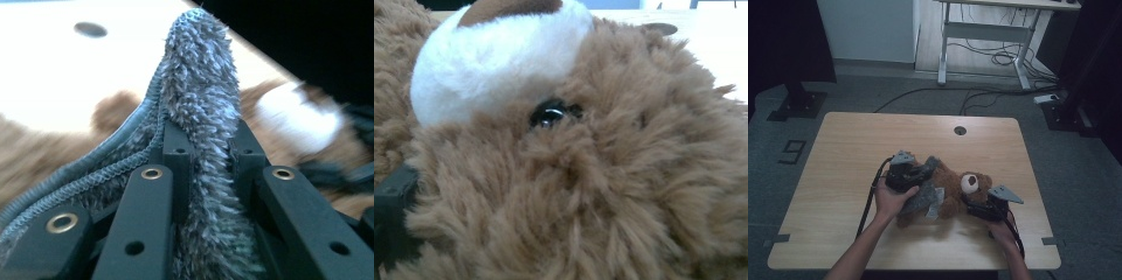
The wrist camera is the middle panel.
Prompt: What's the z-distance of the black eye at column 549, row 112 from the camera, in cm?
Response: 7.2

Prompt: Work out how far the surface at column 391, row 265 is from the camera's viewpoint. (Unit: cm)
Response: 6.7

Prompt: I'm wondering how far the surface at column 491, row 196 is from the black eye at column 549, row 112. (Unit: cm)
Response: 2.7

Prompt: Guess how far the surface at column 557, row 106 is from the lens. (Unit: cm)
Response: 7.3

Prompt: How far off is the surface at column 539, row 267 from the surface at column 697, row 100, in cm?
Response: 5.9

